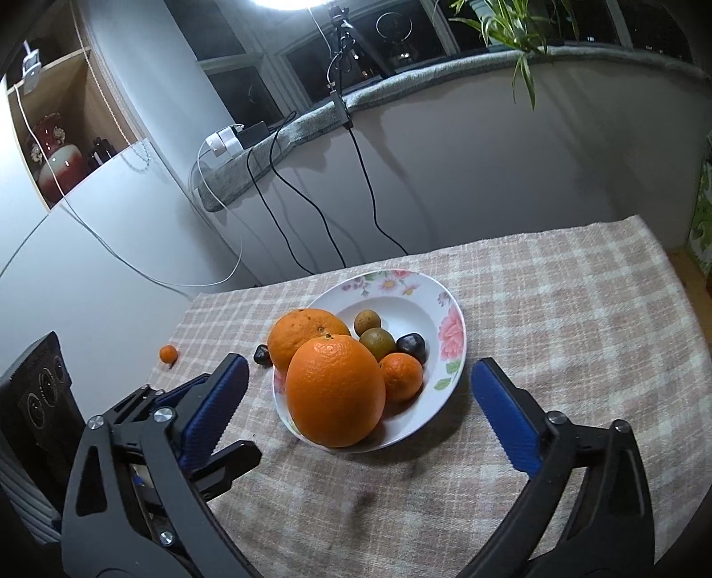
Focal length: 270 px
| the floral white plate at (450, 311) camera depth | 210 millimeters |
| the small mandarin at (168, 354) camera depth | 400 millimeters |
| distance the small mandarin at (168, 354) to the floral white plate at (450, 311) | 474 millimeters |
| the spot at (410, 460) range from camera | 165 millimeters |
